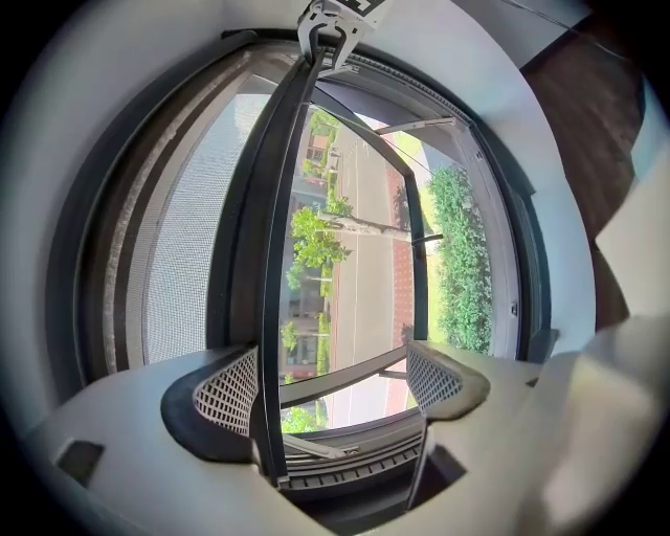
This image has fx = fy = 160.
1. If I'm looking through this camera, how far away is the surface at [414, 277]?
0.580 meters
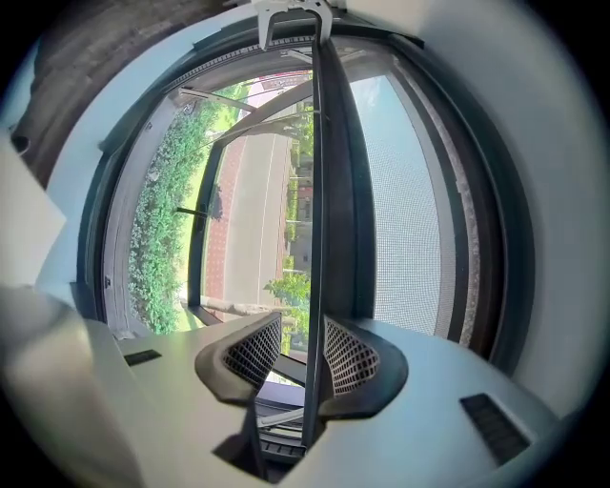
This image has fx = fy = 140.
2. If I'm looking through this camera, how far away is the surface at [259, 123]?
0.429 meters
